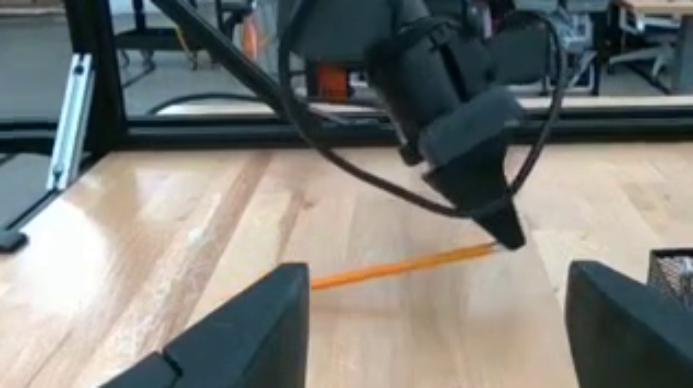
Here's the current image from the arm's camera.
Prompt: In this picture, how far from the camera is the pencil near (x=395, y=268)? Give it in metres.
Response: 0.497 metres.

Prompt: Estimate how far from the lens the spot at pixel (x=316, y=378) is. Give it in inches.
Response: 15.5 inches.

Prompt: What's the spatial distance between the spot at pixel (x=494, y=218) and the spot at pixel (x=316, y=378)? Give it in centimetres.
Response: 14.3 centimetres.

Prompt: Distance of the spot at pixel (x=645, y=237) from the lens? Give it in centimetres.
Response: 53.2 centimetres.

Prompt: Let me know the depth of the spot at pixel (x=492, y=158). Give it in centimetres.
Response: 41.0 centimetres.

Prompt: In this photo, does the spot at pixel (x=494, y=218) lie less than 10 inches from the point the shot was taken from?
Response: No.

